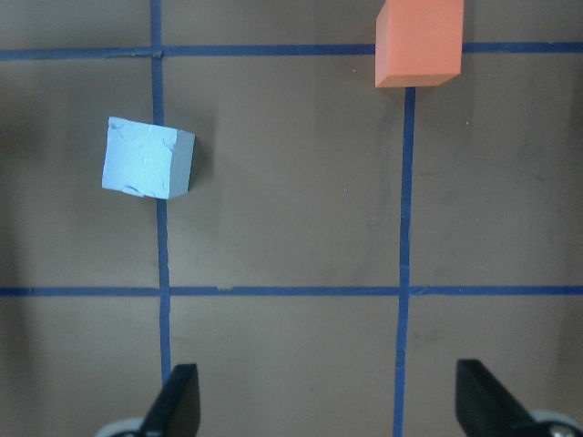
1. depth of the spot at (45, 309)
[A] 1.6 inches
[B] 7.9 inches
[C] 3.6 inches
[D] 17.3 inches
[D]
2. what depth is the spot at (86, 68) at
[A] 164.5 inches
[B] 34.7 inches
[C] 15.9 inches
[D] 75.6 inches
[C]
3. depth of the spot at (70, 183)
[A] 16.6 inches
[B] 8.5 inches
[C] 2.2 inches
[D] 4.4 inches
[A]
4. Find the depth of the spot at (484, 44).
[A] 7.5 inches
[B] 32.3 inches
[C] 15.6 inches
[C]
